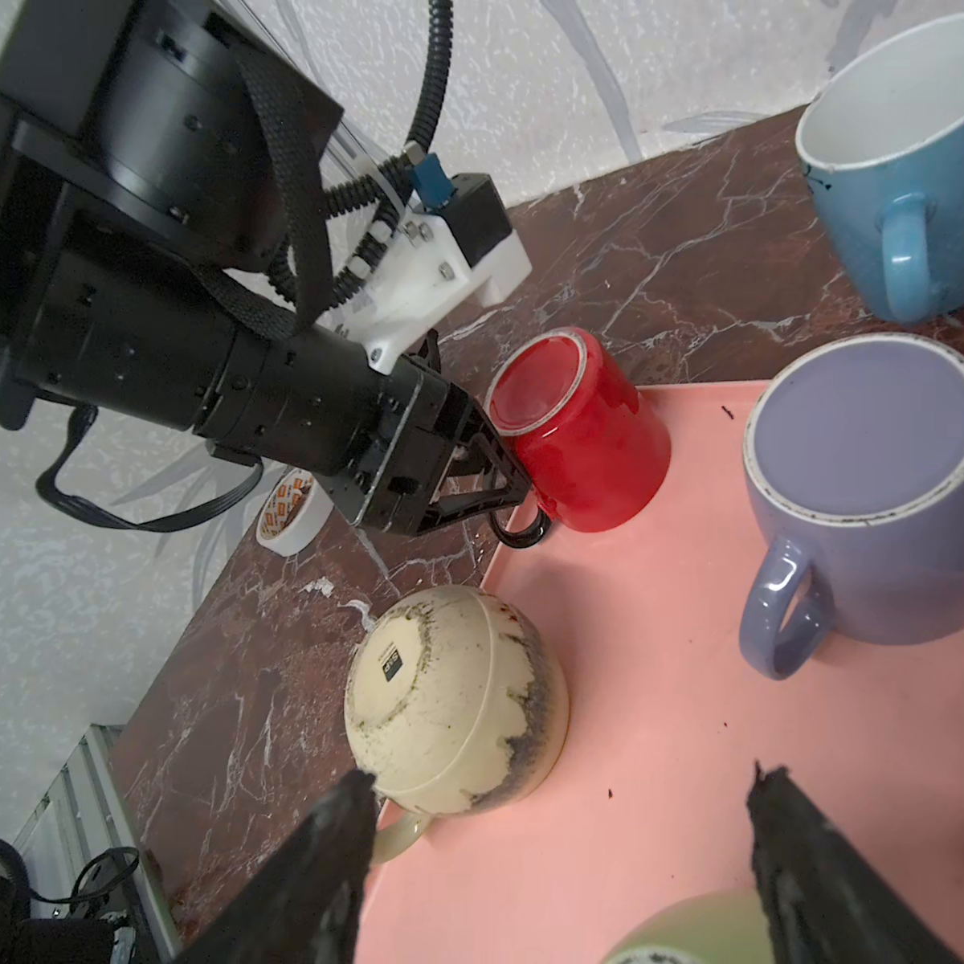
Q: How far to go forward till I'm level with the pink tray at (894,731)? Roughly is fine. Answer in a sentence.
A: Projected onto the approach axis, the distance from the fingertips to the pink tray comes to 3 inches.
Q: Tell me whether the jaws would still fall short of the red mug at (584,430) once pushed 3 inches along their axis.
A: yes
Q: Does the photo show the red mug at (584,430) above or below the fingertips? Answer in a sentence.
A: In the photo, the red mug at (584,430) is above the fingertips.
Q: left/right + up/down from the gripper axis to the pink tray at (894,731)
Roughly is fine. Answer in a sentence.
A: The in-plane displacement from the gripper axis to the pink tray at (894,731) amounts to 5 inches to the right and 3 inches down.
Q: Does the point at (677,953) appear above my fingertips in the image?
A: No.
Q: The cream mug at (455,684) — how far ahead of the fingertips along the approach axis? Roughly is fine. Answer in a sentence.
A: The remaining forward travel before the fingers are even with the cream mug at (455,684) is 4 inches.
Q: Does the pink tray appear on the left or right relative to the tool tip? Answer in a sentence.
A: In this image, the pink tray sits on the gripper's right.
